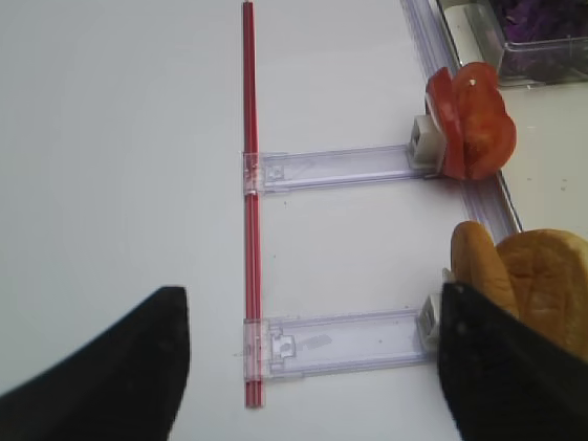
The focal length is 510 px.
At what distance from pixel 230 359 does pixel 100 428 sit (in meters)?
0.27

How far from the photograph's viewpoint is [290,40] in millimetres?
492

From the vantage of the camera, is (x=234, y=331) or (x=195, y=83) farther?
(x=195, y=83)

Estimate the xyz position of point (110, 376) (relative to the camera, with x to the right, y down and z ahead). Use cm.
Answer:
(-2.8, 2.4, 8.0)

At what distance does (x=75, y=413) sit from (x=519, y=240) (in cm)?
28.8

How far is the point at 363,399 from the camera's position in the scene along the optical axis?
0.32 metres

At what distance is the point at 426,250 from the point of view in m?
0.37

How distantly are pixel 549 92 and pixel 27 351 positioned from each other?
0.45 m

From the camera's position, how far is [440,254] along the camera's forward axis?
36.4cm

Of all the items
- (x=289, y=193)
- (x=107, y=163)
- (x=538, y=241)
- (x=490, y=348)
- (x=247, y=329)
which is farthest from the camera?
(x=107, y=163)

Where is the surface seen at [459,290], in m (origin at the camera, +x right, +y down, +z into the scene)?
(0.035, 0.015, 0.110)

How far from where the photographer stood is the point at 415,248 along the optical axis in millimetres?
367

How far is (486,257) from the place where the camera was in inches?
10.13

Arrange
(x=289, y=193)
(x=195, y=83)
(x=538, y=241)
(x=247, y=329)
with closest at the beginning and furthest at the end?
(x=538, y=241), (x=247, y=329), (x=289, y=193), (x=195, y=83)

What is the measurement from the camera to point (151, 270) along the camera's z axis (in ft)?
1.22

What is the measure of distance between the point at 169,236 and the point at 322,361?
0.482 feet

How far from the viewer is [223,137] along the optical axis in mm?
434

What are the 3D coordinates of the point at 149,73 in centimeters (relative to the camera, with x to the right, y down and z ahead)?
(-13.4, -13.7, 48.0)

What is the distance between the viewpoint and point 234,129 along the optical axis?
0.44 metres

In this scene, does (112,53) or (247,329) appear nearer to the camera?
(247,329)

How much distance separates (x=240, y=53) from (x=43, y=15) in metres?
0.22

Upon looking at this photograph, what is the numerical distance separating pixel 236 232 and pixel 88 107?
0.636 ft

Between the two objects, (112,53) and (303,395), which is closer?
(303,395)
